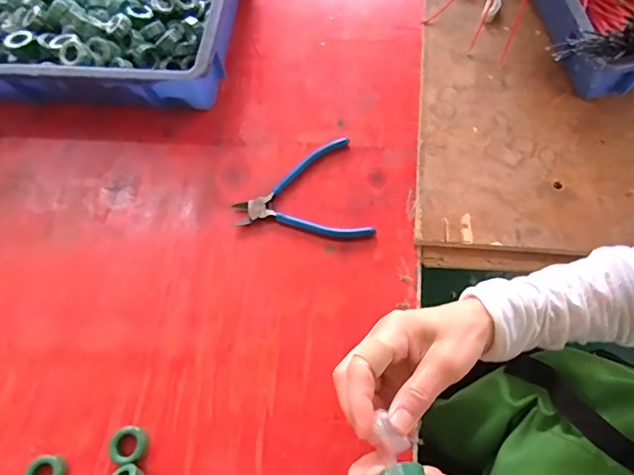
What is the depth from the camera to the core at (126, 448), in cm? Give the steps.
Edges: (108, 445), (148, 445)
Actual span parallel to the image plane ≈ 3.6 cm
Span in the image = 148 - 108 = 40 px
Focal length ≈ 480 px
Distance = focal length × actual span / span in the image = 480 × 3.6 / 40 = 43.2 cm
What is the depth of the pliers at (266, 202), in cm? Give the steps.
Edges: (233, 204), (375, 233)
Actual span parallel to the image plane ≈ 15.9 cm
Span in the image = √((375 - 233)² + (233 - 204)²) = 145 px
Distance = focal length × actual span / span in the image = 480 × 15.9 / 145 = 52.6 cm
